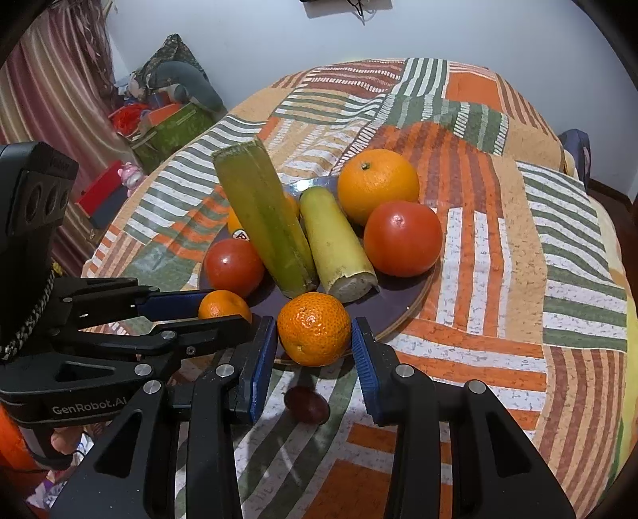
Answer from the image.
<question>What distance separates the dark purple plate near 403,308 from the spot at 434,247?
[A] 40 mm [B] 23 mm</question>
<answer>A</answer>
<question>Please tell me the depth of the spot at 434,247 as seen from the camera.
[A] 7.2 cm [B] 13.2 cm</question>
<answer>B</answer>
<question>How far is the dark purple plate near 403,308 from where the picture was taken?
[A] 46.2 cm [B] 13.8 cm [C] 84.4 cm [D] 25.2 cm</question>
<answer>B</answer>
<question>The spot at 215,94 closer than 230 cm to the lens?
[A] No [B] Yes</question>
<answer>B</answer>
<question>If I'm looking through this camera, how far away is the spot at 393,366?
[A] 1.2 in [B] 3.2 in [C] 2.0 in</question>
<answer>B</answer>
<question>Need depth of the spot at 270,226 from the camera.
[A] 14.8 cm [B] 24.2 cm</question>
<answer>A</answer>
